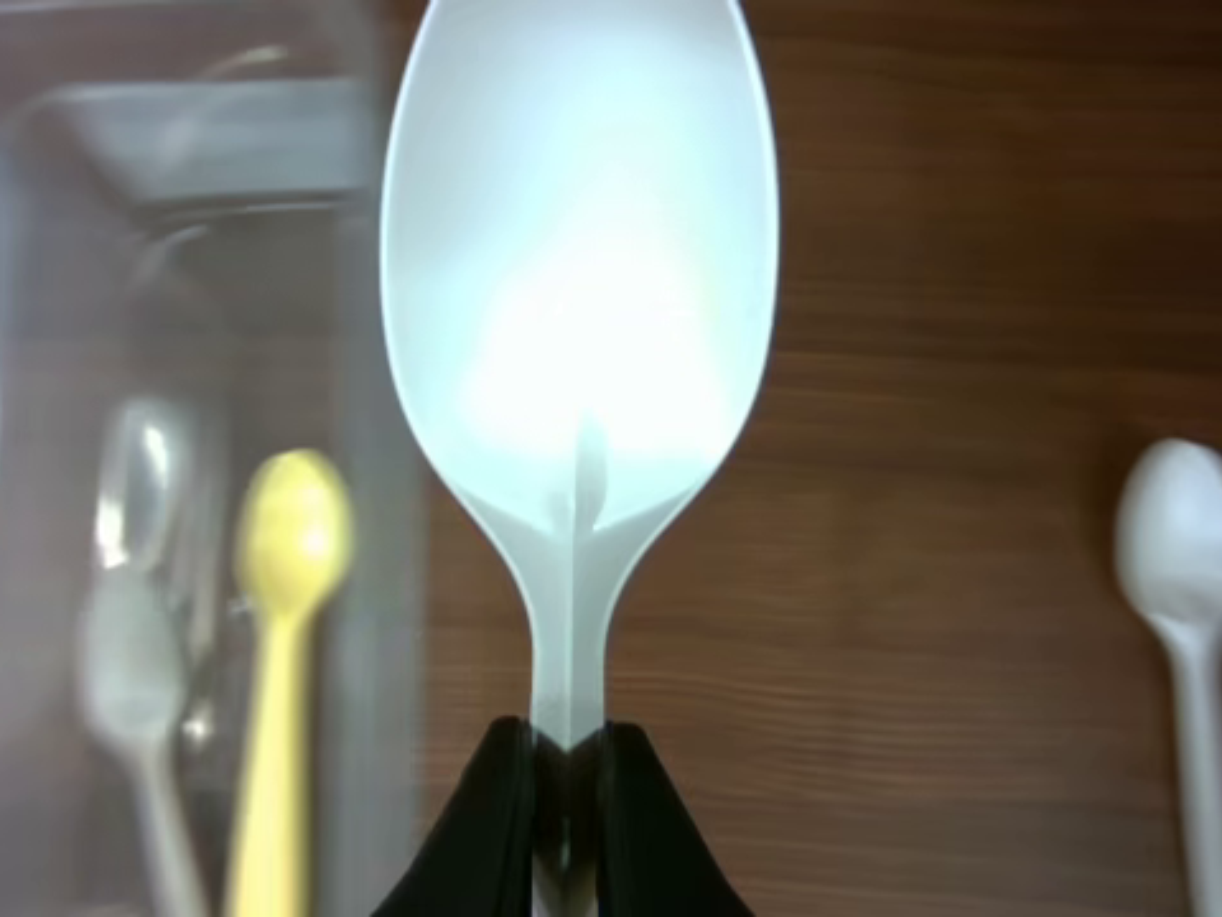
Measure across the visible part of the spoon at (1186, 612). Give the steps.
Physical span ≈ 12.2 cm
Edge pixels: (1186, 444), (1186, 836)
Span in pixels = 836 − 444 = 392 px
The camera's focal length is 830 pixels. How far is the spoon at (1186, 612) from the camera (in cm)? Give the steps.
Distance = focal length × physical span ÷ span in pixels = 830 × 12.2 ÷ 392 = 25.8 cm
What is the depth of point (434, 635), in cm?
27.5
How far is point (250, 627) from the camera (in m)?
0.276
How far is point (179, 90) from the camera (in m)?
0.320
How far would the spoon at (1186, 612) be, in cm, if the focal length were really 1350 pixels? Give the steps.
Distance = focal length × physical span ÷ span in pixels = 1350 × 12.2 ÷ 392 = 42.0 cm
